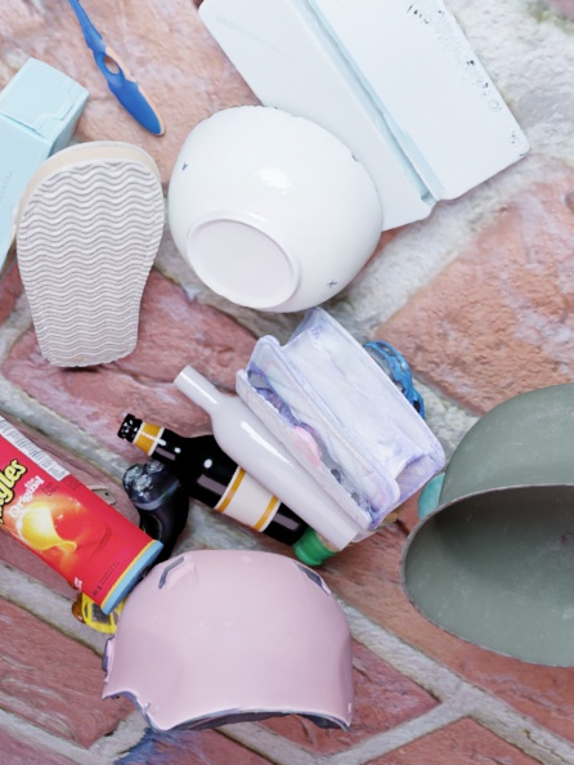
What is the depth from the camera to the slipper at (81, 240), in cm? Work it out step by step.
Edges: (90, 141), (90, 366)
True size across the line of sight ≈ 16.7 cm
Apparent size = 366 - 141 = 225 px
Focal length ≈ 1180 px
Depth = focal length × true size / apparent size = 1180 × 16.7 / 225 = 87.6 cm
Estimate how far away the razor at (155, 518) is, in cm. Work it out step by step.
Edges: (133, 464), (169, 557)
True size across the line of sight ≈ 9.3 cm
Apparent size = √((169 - 133)² + (557 - 464)²) = 100 px
Depth = focal length × true size / apparent size = 1180 × 9.3 / 100 = 109.7 cm
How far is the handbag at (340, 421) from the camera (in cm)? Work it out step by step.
Edges: (262, 337), (405, 502)
True size across the line of sight ≈ 16.6 cm
Apparent size = √((405 - 262)² + (502 - 337)²) = 218 px
Depth = focal length × true size / apparent size = 1180 × 16.6 / 218 = 89.9 cm
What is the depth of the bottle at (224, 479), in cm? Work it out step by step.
Edges: (132, 414), (286, 544)
True size across the line of sight ≈ 17.6 cm
Apparent size = √((286 - 132)² + (544 - 414)²) = 202 px
Depth = focal length × true size / apparent size = 1180 × 17.6 / 202 = 102.8 cm
